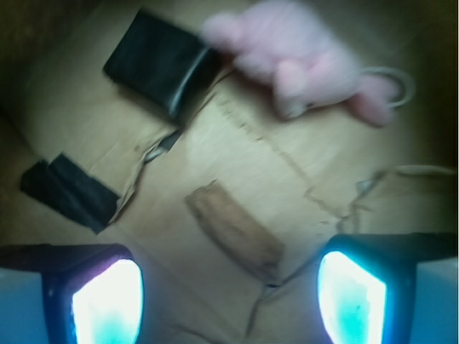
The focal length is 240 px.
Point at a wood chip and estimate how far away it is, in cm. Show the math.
Location: (232, 231)
Edge pixels: (193, 190), (278, 270)
Span in pixels = √((278 - 193)² + (270 - 190)²) = 117 px
True span ≈ 6.3 cm
Distance from the camera = focal length · true span / span in pixels = 240 · 6.3 / 117 = 12.9 cm
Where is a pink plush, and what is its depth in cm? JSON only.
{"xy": [301, 61], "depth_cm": 9.7}
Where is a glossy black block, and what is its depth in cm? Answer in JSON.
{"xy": [158, 61], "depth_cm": 11.1}
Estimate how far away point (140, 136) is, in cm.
13.2
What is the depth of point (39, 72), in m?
0.134
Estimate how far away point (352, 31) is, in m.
0.127
